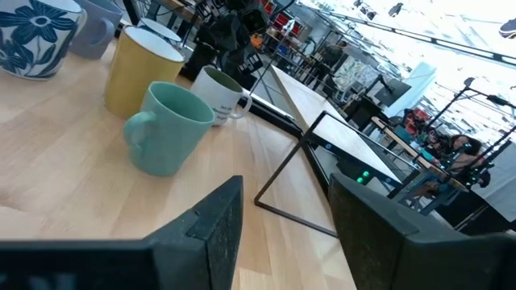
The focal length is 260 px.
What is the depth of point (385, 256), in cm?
6.4
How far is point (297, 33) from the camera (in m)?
4.954
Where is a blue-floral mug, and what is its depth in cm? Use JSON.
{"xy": [42, 23], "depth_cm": 29.6}
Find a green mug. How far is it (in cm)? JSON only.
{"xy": [165, 130], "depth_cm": 28.4}
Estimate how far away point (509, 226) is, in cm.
378.7
